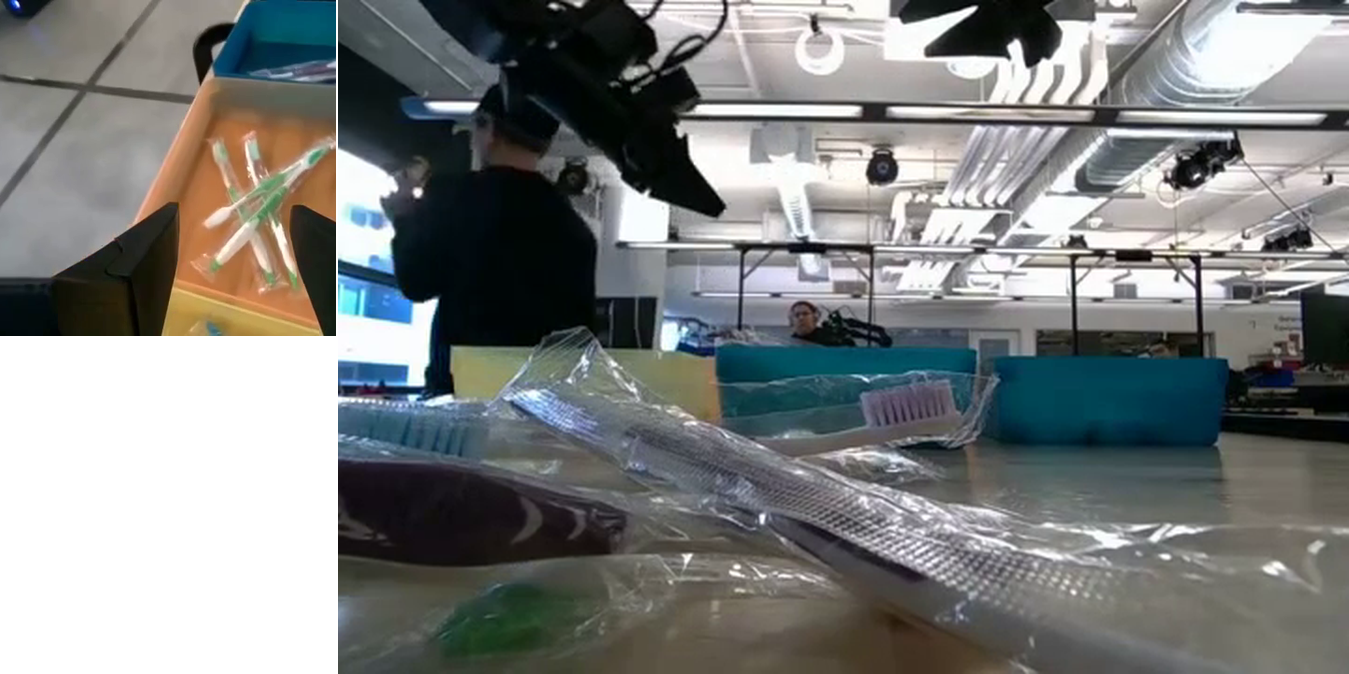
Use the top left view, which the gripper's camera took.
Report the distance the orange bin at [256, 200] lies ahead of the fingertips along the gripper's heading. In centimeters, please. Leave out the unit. 20.2
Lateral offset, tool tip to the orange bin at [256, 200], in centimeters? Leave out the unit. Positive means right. 4.0
